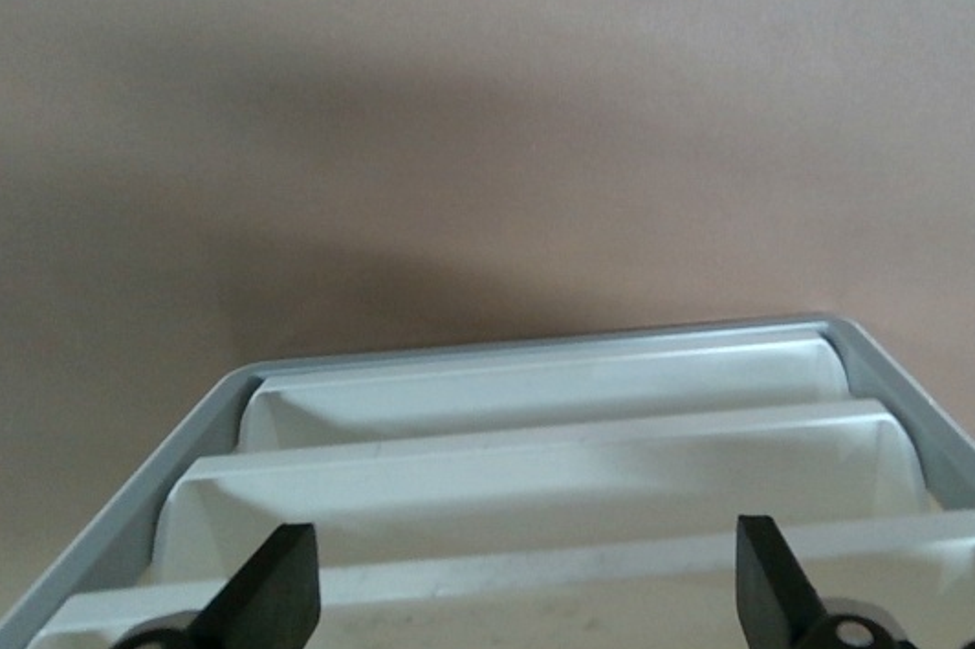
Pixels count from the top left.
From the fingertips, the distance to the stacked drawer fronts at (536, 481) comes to 9 cm.
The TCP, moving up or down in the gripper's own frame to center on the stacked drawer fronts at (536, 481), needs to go 2 cm down.
